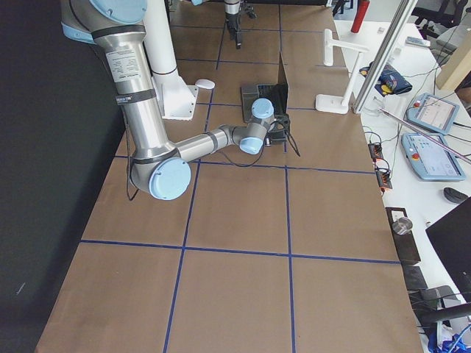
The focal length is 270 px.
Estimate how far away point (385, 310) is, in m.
0.901
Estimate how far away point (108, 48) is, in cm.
59.2
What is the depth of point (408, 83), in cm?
170.5
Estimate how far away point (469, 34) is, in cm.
149.6
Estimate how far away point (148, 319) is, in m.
0.888
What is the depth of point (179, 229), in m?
1.066
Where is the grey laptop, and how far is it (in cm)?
(277, 93), 151.8 cm
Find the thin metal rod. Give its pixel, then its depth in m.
(411, 125), 1.508 m
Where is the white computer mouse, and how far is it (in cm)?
(207, 84), 154.5 cm
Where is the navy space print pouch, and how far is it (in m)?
(388, 82), 1.724 m
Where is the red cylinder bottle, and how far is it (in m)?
(361, 11), 2.009 m
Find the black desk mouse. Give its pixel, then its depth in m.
(451, 194), 1.249 m
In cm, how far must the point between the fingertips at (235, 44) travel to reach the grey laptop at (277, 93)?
34.5
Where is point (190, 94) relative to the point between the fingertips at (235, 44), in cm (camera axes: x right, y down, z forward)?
-23.9, 25.6, 2.1
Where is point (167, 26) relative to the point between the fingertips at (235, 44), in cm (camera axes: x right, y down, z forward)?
-28.3, 6.3, -29.0
